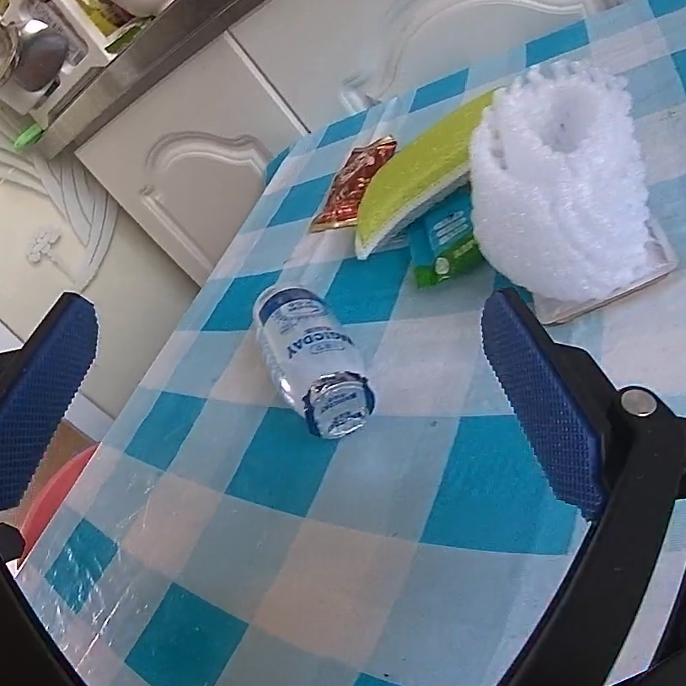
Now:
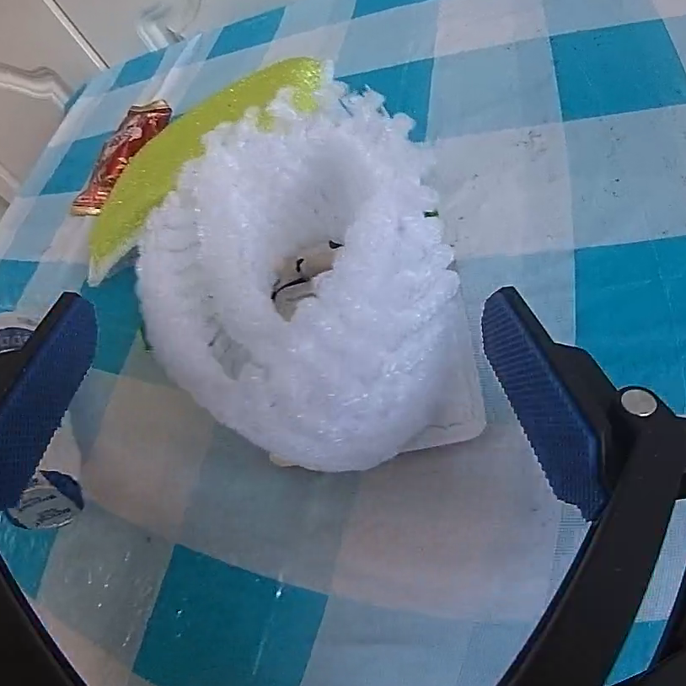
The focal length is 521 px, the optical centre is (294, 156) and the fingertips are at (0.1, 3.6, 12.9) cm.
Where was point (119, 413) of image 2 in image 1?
[393, 344]
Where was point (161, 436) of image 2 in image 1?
[437, 347]
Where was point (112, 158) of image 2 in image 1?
[351, 180]
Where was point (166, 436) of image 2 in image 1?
[442, 346]
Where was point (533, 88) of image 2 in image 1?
[665, 86]
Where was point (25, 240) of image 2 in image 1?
[259, 260]
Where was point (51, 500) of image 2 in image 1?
[350, 400]
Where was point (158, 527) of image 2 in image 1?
[443, 411]
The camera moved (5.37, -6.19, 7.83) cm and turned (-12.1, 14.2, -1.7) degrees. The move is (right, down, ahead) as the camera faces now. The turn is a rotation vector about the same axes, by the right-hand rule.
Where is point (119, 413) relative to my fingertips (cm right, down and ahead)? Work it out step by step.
Match in image 1: (393, 344)
Lens distortion: too large to triangulate
Depth by eye ≈ 18.0 cm
Right of the camera ≈ -7.0 cm
Down from the camera ≈ 10.2 cm
From the fingertips = (right, down, depth) − fingertips = (-7.0, 10.2, 18.0) − (0.1, 3.6, 12.9) = (-7.1, 6.6, 5.1) cm
Would the fingertips close on that exact spot? no
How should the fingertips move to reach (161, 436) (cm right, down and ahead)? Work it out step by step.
Match in image 1: (437, 347)
Lens distortion: too large to triangulate
Depth by eye ≈ 16.5 cm
Right of the camera ≈ -4.8 cm
Down from the camera ≈ 10.2 cm
From the fingertips = (right, down, depth) − fingertips = (-4.8, 10.2, 16.5) − (0.1, 3.6, 12.9) = (-4.9, 6.6, 3.6) cm
Would the fingertips close on that exact spot? no
